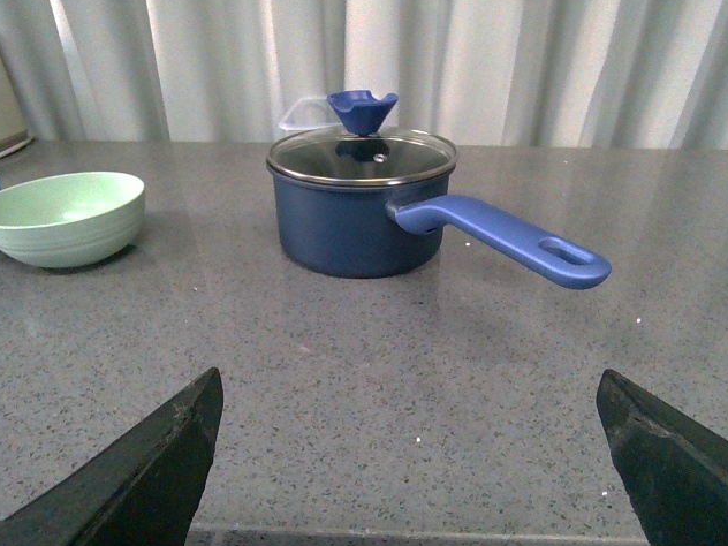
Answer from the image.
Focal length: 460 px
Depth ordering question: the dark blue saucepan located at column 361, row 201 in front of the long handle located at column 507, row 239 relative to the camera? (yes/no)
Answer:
no
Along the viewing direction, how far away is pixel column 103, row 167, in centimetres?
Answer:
67.7 centimetres
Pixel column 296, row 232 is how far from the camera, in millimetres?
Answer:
395 millimetres
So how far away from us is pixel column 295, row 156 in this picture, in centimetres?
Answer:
40.1 centimetres
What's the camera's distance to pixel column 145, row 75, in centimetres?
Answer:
76.7 centimetres
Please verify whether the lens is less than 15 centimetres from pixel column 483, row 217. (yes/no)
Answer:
no
